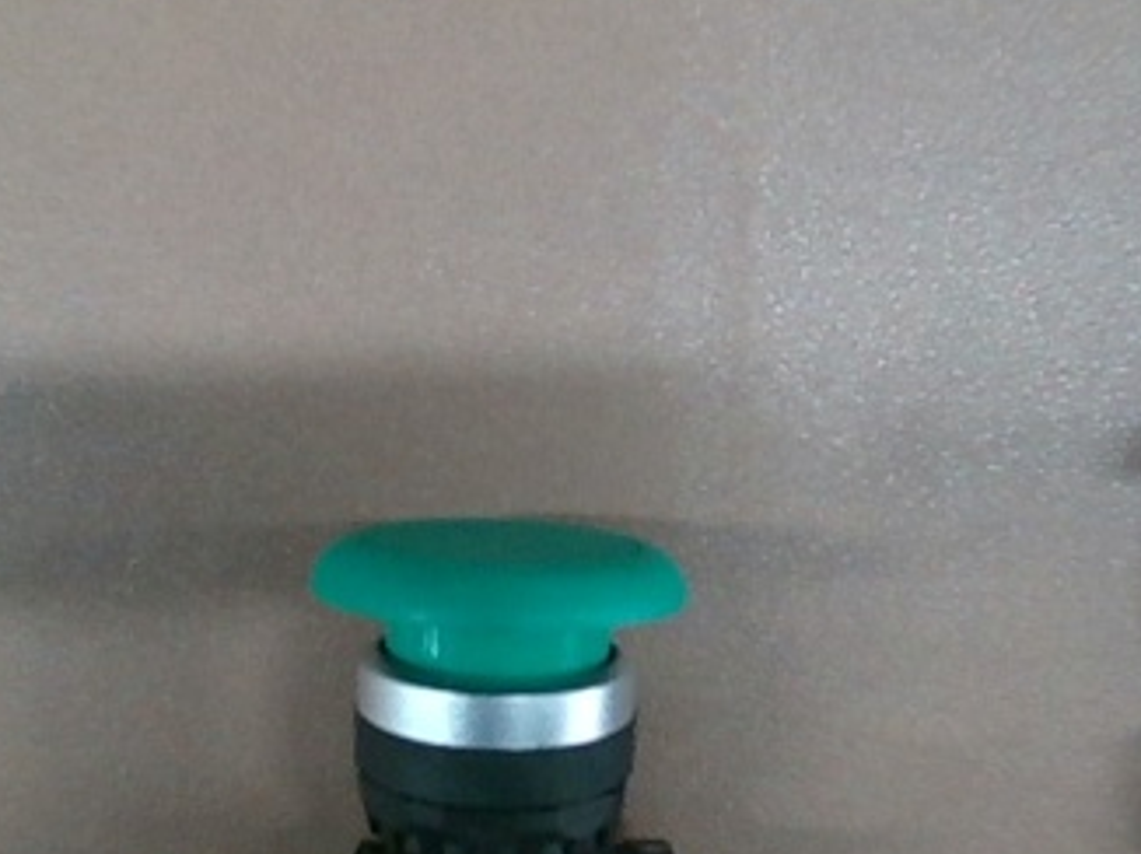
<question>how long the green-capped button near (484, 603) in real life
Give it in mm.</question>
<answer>35mm</answer>
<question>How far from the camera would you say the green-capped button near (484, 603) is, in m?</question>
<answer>0.127m</answer>
